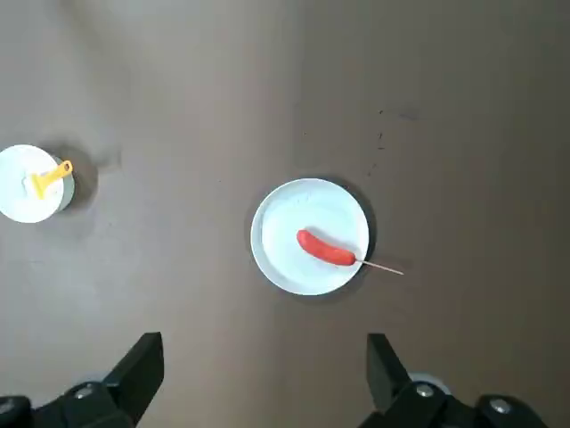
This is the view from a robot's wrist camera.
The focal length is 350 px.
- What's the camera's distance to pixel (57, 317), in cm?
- 58.4 cm
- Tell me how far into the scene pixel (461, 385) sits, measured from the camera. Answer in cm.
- 56.8 cm
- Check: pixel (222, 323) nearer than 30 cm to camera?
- no
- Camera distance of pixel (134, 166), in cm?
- 55.5 cm
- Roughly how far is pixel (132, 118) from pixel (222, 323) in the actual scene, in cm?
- 36.3 cm
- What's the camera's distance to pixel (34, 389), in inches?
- 23.5 in
